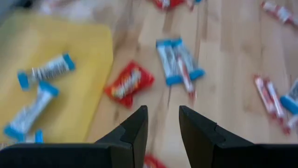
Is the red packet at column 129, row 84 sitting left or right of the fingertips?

Left

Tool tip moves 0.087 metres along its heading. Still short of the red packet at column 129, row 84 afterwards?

Yes

